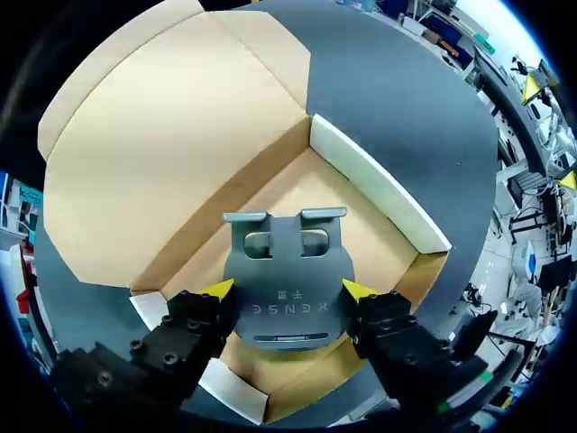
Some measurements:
Give me the depth of the grey metal stand located at (x=287, y=261). No need to be exact.
Answer: It's about 97 millimeters away.
Which object has the greater depth, the surface at (x=162, y=100) or the surface at (x=406, y=83)?
Answer: Probably the surface at (x=406, y=83).
Checking: how far is the surface at (x=385, y=222) from my camera right now? No need to be exact.
Answer: The depth is 143 millimeters.
From the camera's point of view, which is nearer: the surface at (x=325, y=192) or the surface at (x=198, y=178)?
Answer: Should be the surface at (x=198, y=178).
